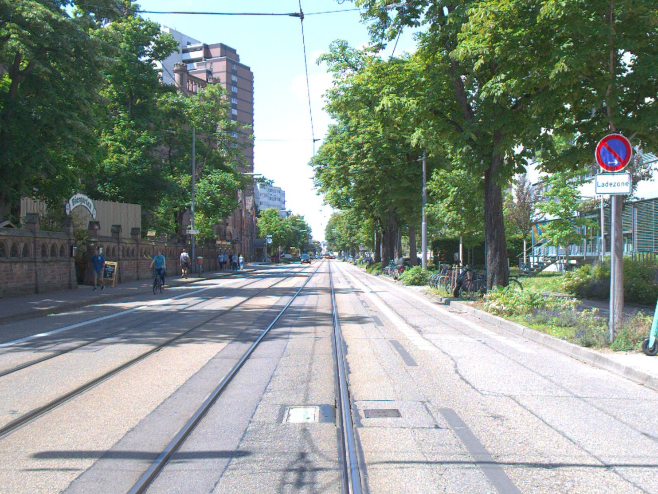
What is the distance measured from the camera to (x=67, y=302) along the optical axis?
24655 millimetres

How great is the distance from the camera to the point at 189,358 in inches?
428

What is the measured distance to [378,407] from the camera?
7.25 meters

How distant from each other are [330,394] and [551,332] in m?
7.75

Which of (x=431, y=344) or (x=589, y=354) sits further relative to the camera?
(x=431, y=344)

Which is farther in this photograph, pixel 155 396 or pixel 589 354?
pixel 589 354

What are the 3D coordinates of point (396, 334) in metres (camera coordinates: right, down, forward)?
(1.37, 1.68, 14.46)

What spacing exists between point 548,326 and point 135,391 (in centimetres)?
981

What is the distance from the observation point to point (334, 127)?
141ft

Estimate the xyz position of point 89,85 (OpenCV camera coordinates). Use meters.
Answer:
(-10.61, -6.80, 31.97)

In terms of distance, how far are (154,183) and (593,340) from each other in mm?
41859

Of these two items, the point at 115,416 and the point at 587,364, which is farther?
the point at 587,364

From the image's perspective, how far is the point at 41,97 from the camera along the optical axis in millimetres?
30773

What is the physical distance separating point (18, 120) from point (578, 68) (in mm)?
24980

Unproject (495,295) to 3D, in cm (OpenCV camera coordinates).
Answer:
(433, 121, 1857)

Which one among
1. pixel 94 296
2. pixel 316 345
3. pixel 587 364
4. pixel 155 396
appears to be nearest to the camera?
pixel 155 396

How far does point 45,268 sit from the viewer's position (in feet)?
90.9

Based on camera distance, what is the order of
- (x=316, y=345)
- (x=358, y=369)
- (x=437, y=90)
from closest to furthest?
(x=358, y=369), (x=316, y=345), (x=437, y=90)

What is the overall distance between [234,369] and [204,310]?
36.4ft

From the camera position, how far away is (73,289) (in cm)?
3030

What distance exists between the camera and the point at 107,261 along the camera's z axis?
31.4 m

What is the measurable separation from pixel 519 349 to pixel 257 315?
8.40 metres

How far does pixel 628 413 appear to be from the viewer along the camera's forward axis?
24.0 ft
